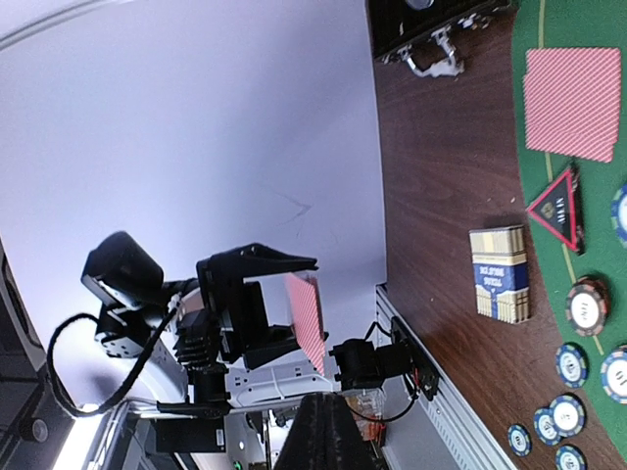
The spot at 352,267 and the spot at 122,84: which one is nearer to the camera? the spot at 122,84
The spot at 208,346 and the spot at 274,102: which one is nearer to the camera? the spot at 208,346
Find the real distance, not the image one, between the spot at 208,346 and the spot at 187,198. (in metres) 0.497m
depth from camera for the spot at 346,29
(in metres) 0.580m
Work out how far the spot at 337,105 is from the spot at 122,84. (in metres) 0.444m
What distance separates the spot at 337,105 from the camera? (in metres) 0.626m
Quick one: depth of the spot at 187,198? (in metres) 0.646m
